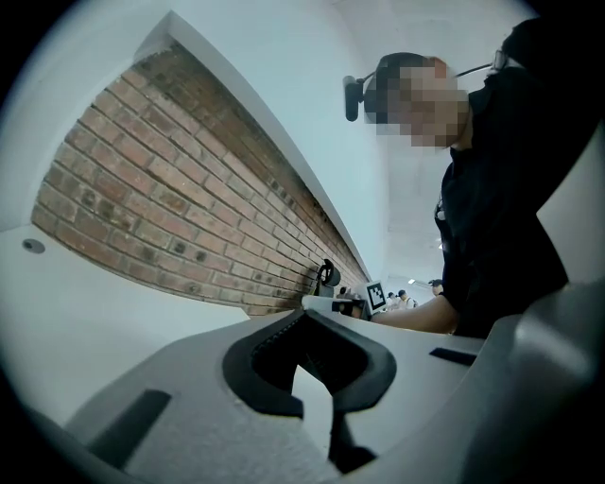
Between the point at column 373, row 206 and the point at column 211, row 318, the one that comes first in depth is the point at column 211, row 318.
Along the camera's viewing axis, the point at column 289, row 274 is 85 cm out.
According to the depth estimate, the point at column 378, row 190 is 183 cm from the camera.
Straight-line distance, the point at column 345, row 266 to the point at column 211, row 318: 152 cm.
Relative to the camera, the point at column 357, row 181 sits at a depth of 107 cm.
